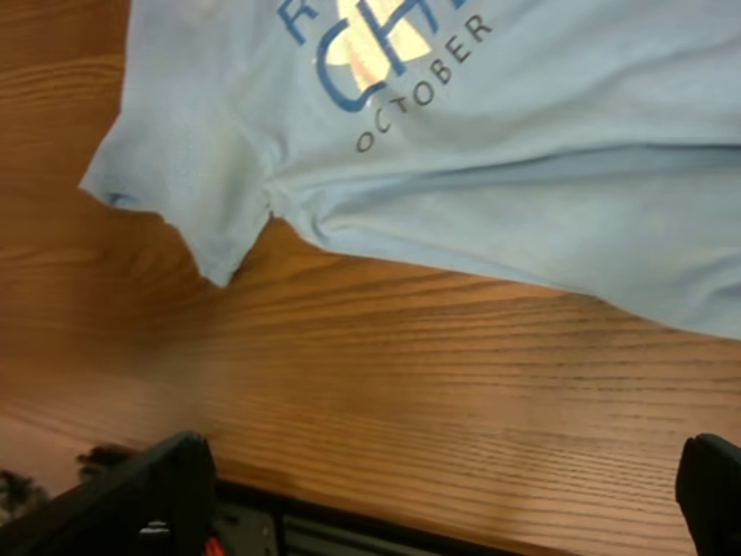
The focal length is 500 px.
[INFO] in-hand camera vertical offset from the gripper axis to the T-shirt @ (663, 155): up by 0.019 meters
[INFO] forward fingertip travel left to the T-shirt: 0.197 meters
